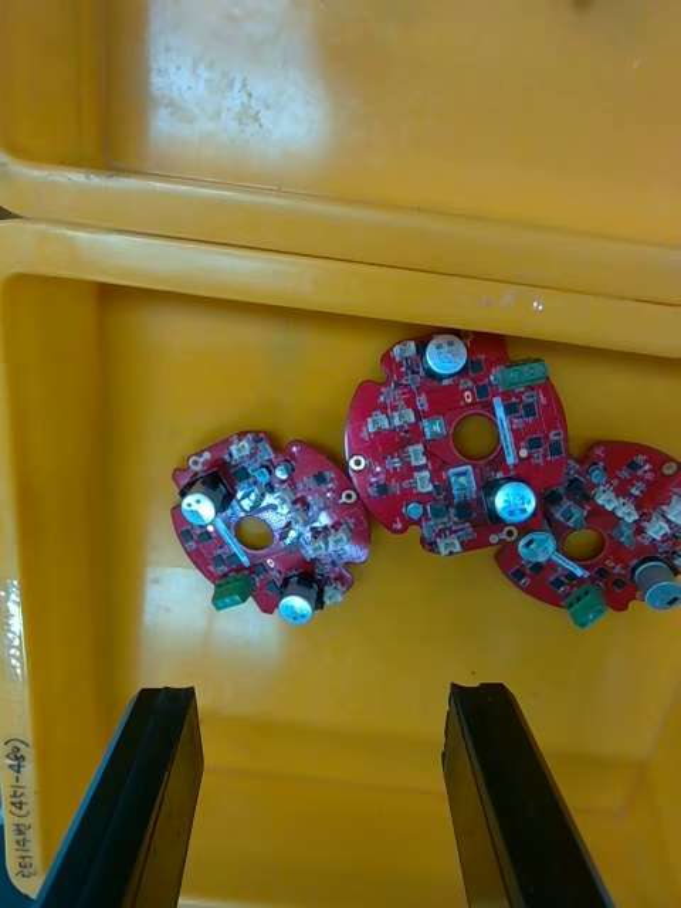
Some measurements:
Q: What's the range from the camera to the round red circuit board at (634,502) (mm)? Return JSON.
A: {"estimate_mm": 240}
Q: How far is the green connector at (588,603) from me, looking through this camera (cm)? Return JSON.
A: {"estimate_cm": 25.9}
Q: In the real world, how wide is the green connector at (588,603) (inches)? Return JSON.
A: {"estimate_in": 0.7}
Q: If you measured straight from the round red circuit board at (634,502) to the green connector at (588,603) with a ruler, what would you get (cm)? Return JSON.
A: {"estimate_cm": 5.4}
